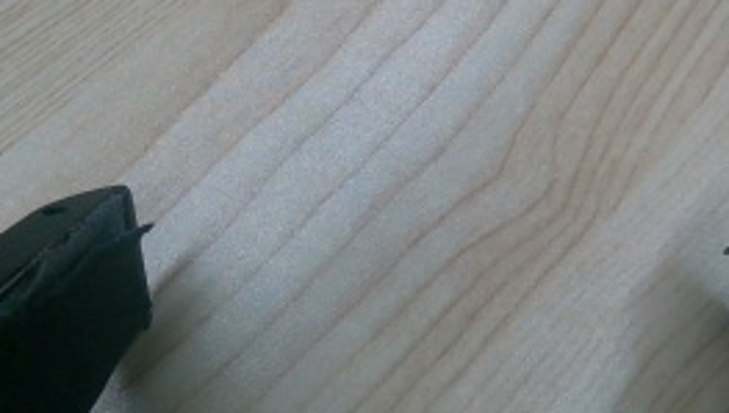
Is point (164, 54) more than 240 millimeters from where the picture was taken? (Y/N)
N.
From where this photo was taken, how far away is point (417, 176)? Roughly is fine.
It's 107 millimeters away.
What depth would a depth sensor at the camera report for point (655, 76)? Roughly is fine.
Around 113 millimeters.
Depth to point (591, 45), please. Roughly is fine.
116 millimeters.
